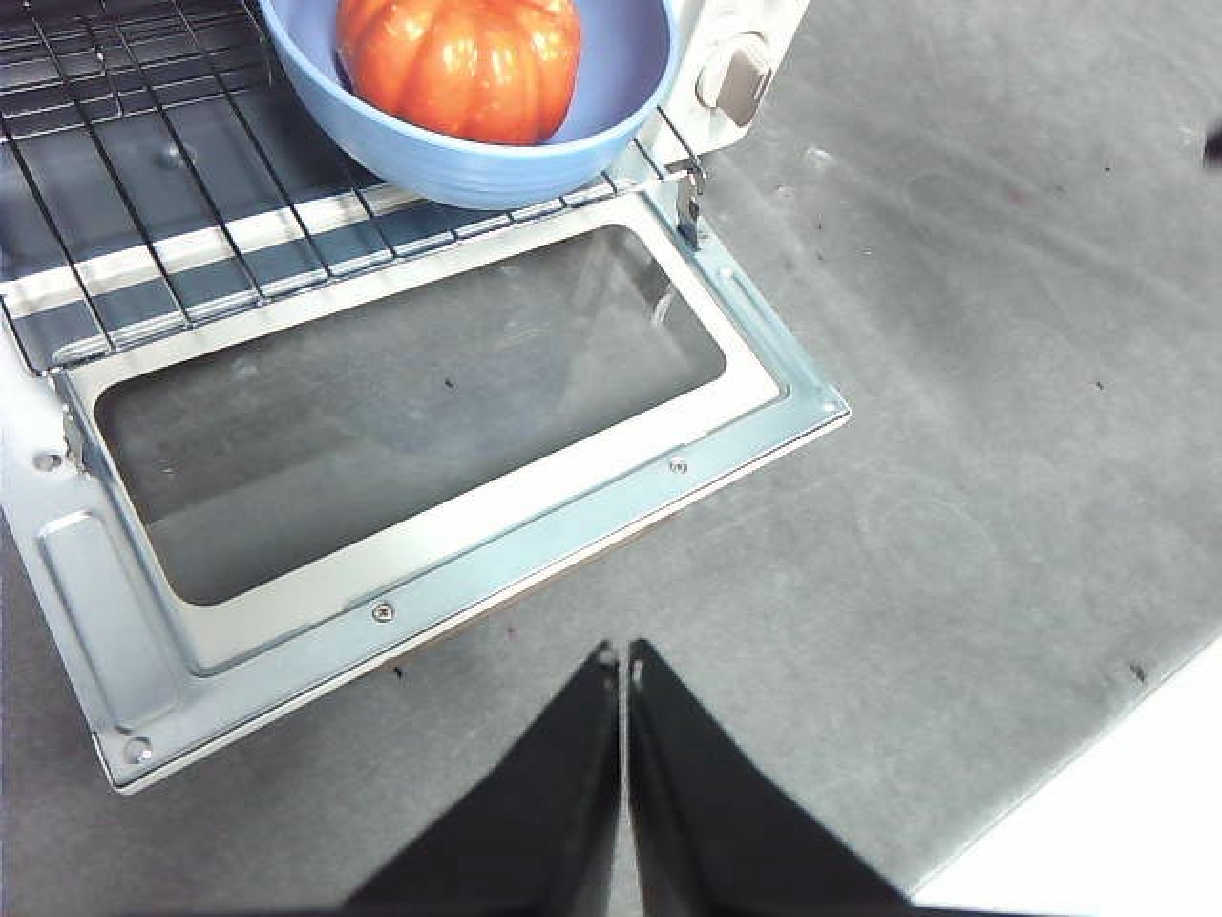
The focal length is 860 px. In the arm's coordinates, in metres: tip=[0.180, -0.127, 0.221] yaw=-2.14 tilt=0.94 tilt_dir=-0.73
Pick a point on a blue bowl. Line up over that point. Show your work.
Blue bowl: at (631, 37)
Going straight down, the gripper lands at: (502, 865)
Gap right in the picture ≈ 0.018 m
Gap up in the picture ≈ 0.278 m
Picture right, in the arm's axes = (cos(yaw), sin(yaw)) = (cos(-2.14), sin(-2.14)) = (-0.539, -0.842)
Picture up, in the arm's axes = (-sin(yaw), cos(yaw)) = (0.842, -0.539)
Move = gap right * picture right + gap up * picture up = 0.018 * (-0.539, -0.842) + 0.278 * (0.842, -0.539) = (0.224, -0.165) m
Target = tip + move = (0.180, -0.127) + (0.224, -0.165) = (0.404, -0.292) m
Distance to move = sqrt(0.224^2 + (-0.165)^2) = 0.278 m
Already lined up (within 0.02 m)? 0.278 >= 0.02, so no
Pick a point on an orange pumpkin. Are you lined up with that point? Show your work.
Orange pumpkin: at (482, 71)
Going straight down, the gripper lands at: (502, 865)
Gap right in the picture ≈ -0.035 m
Gap up in the picture ≈ 0.228 m
Picture right, in the arm's axes = (cos(yaw), sin(yaw)) = (cos(-2.14), sin(-2.14)) = (-0.539, -0.842)
Picture up, in the arm's axes = (-sin(yaw), cos(yaw)) = (0.842, -0.539)
Move = gap right * picture right + gap up * picture up = -0.035 * (-0.539, -0.842) + 0.228 * (0.842, -0.539) = (0.211, -0.093) m
Target = tip + move = (0.180, -0.127) + (0.211, -0.093) = (0.391, -0.220) m
Distance to move = sqrt(0.211^2 + (-0.093)^2) = 0.231 m
Lined up (within 0.02 m)? 0.231 >= 0.02, so no
